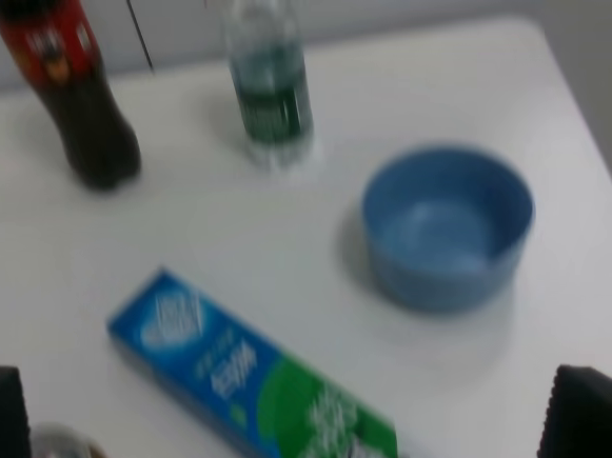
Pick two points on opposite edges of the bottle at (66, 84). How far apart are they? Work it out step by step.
Actual span ≈ 5.2 cm
Endpoints: (40, 98), (102, 66)
Span in the image = √((102 - 40)² + (98 - 66)²) = 70 px
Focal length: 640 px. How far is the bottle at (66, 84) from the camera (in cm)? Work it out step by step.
Depth = focal length · actual span / span in the image = 640 · 5.2 / 70 = 47.5 cm
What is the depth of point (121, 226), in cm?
54.4
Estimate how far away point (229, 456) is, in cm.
40.4
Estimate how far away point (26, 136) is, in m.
0.638
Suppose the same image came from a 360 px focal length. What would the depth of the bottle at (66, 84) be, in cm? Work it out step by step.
Depth = focal length · actual span / span in the image = 360 · 5.2 / 70 = 26.7 cm
